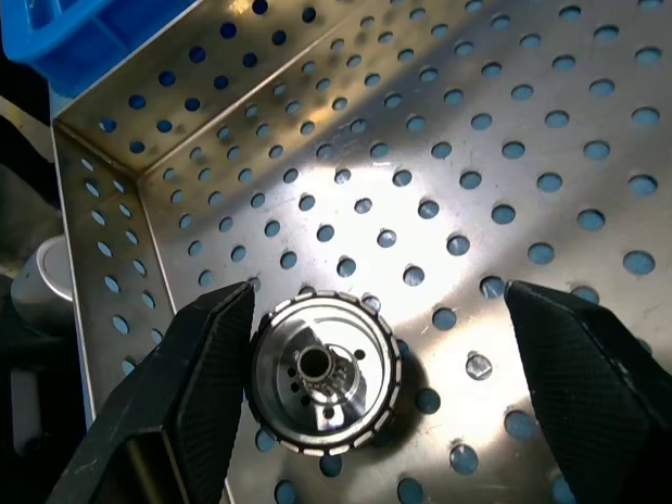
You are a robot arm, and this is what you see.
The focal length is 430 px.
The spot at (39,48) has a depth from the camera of 15.4 centimetres.
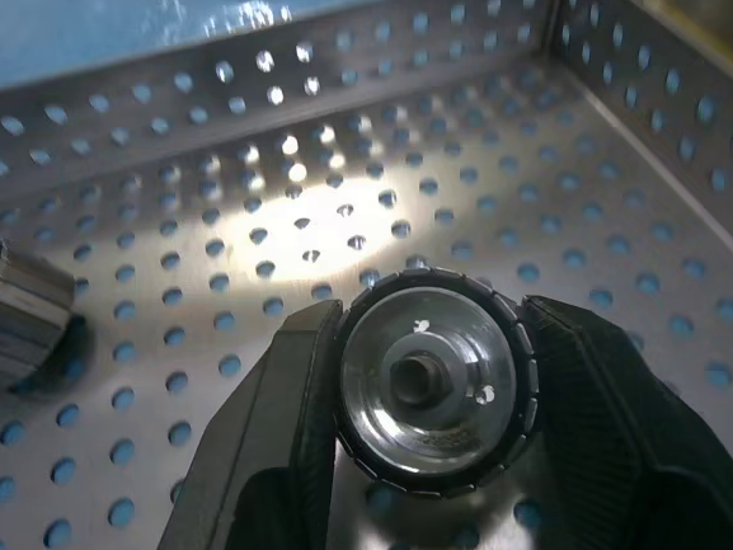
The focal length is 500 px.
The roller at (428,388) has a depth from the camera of 9.1 centimetres.
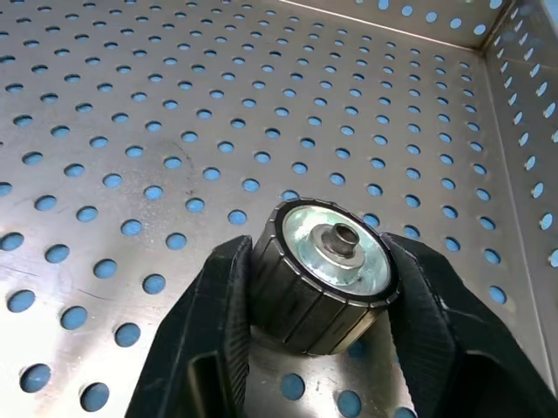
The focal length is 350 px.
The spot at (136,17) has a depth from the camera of 20.0 centimetres.
